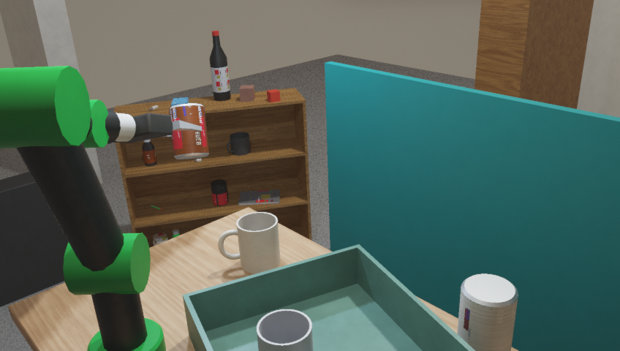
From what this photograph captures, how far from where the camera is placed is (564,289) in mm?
1010

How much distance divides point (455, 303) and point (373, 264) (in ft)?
1.370

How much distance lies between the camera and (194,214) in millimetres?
2589

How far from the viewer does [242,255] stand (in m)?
1.009

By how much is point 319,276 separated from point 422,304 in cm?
19.7

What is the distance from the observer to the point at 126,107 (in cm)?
248.2

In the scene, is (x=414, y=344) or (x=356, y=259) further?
(x=356, y=259)

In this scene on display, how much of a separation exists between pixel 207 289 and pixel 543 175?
0.600m

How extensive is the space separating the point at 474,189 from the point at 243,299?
1.660 ft

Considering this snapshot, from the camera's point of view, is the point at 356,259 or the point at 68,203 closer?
the point at 68,203

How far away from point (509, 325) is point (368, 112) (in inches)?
24.27

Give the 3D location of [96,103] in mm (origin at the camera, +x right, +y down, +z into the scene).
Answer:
(-355, -120, 933)

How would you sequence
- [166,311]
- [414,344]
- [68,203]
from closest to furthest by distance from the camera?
[68,203] → [414,344] → [166,311]

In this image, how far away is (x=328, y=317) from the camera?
2.893 feet

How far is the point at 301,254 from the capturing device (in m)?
1.060

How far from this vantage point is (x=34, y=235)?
244.4cm

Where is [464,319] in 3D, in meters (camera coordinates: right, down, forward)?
(0.210, 0.196, 0.763)

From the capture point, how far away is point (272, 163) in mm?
2786

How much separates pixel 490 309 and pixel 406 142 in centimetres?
51.9

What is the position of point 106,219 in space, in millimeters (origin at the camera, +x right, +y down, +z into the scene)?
(-246, 53, 678)

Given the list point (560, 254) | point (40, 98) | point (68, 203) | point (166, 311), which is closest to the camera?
point (40, 98)

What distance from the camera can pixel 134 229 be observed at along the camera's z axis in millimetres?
2518

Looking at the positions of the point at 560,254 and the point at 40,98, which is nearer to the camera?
the point at 40,98
